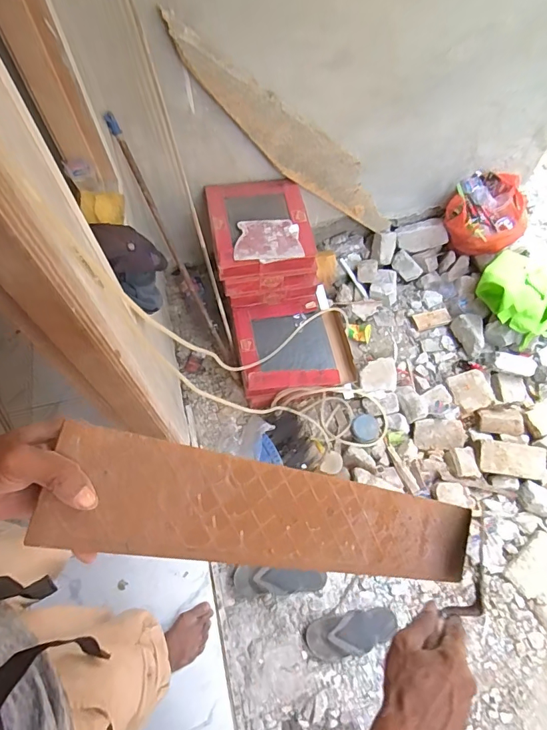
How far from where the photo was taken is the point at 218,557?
394mm

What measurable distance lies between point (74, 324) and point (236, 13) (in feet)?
2.706

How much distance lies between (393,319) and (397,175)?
50.6 cm

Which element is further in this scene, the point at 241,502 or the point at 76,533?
the point at 241,502

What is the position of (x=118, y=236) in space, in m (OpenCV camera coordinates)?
(-0.309, -0.257, 0.890)

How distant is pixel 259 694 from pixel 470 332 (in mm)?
1321

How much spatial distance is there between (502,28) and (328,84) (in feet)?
1.518

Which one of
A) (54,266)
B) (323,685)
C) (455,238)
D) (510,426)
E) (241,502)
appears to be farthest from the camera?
(455,238)

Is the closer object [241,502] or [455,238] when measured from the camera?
[241,502]

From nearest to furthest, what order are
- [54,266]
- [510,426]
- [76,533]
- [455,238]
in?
[76,533] → [54,266] → [510,426] → [455,238]

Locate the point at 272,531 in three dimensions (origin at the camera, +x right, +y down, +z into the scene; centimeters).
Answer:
(-0.1, 15.7, 41.9)

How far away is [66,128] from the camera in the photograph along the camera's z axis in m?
0.981

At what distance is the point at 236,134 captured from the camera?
1.259 meters

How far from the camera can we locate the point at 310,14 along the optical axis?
103.2cm

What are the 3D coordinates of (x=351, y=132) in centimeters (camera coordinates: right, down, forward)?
(23.3, -69.8, 133.9)

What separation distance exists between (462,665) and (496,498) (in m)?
1.123

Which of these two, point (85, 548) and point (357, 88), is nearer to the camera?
point (85, 548)

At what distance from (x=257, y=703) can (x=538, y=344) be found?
1.458 m

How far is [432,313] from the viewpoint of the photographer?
169.4 cm

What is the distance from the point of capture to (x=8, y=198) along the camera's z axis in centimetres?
46.8

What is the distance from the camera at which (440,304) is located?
1708 mm

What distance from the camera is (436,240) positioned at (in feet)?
5.688

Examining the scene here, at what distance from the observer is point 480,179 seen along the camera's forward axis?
1.610m
